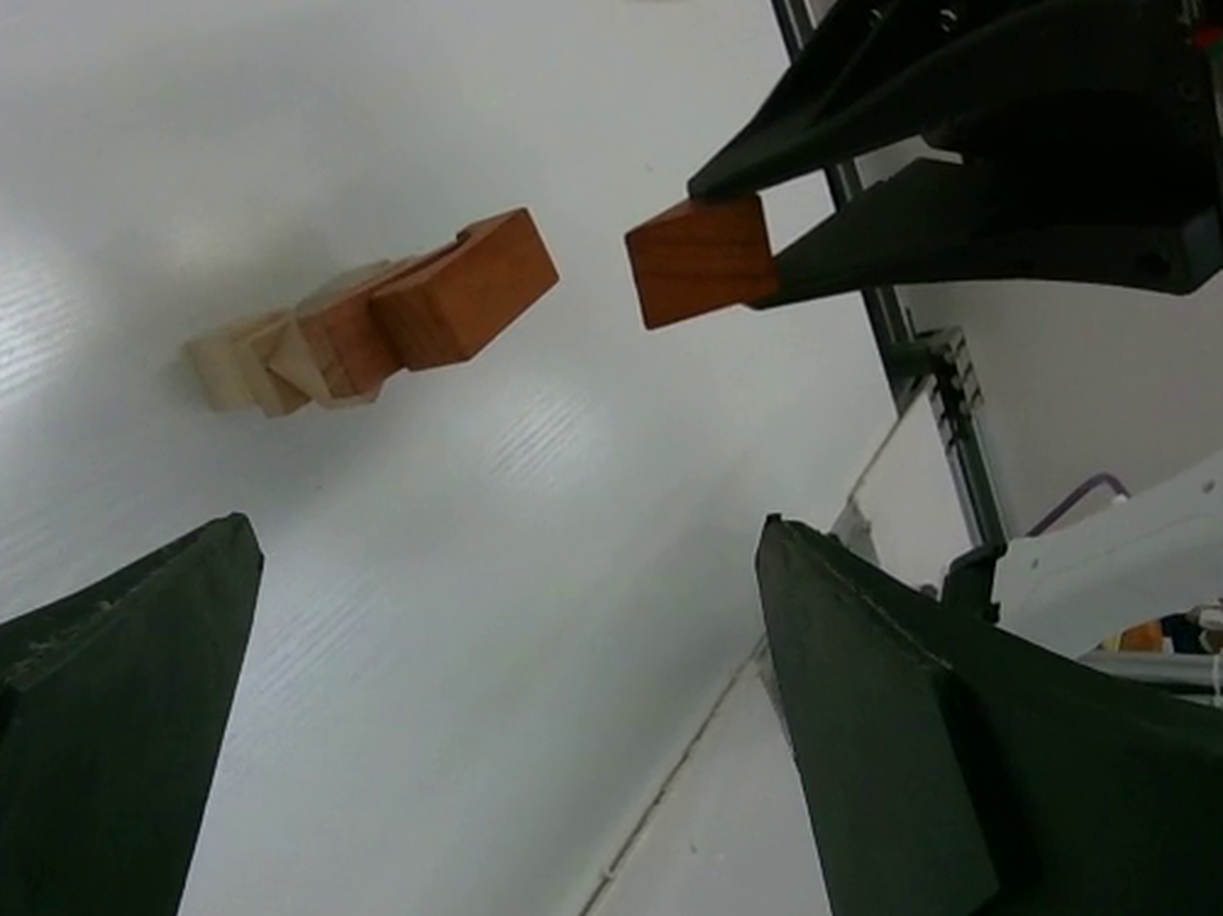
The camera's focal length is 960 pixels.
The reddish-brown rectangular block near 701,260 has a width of 4 centimetres.
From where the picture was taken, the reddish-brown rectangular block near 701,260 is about 27 centimetres away.
